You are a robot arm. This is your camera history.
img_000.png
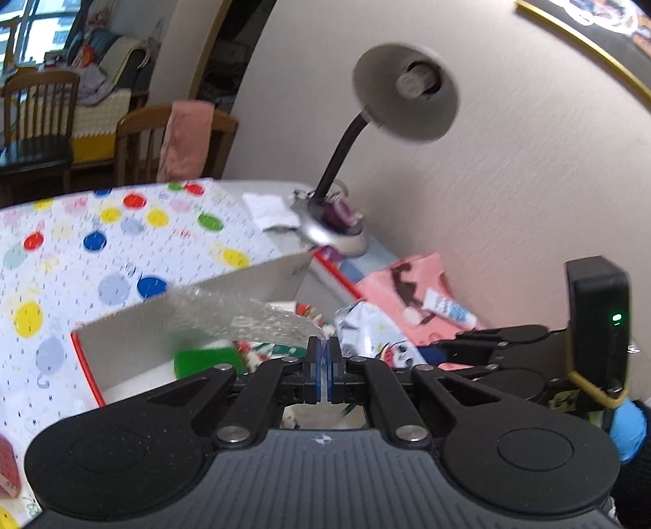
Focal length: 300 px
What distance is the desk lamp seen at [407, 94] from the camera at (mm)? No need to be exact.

342 mm.

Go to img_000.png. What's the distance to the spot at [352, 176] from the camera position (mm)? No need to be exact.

752 mm.

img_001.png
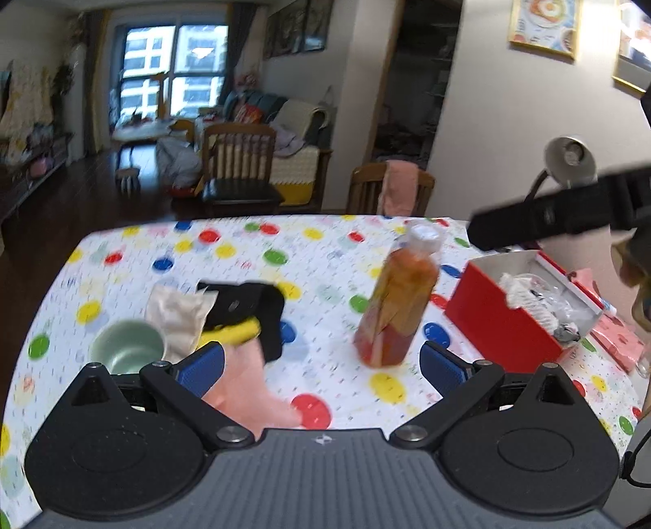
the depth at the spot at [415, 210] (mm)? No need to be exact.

1381 mm.

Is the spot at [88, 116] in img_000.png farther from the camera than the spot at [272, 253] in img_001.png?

Yes.

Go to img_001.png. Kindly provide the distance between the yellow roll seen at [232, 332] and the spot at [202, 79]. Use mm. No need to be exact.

4826 mm.

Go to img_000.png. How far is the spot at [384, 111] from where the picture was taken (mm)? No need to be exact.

367 mm.

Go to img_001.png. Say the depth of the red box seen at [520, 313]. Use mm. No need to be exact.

352 mm.

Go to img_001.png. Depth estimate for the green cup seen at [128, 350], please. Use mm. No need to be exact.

285 mm.

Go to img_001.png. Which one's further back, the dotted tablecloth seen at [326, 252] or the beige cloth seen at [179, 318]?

The dotted tablecloth.

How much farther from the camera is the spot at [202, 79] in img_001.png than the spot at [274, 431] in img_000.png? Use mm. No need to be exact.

3655 mm.

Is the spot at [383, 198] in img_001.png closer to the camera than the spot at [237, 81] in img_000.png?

Yes.

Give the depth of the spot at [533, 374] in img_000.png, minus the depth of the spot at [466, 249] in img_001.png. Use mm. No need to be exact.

-581 mm.

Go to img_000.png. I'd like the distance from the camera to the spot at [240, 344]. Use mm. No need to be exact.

304 mm.

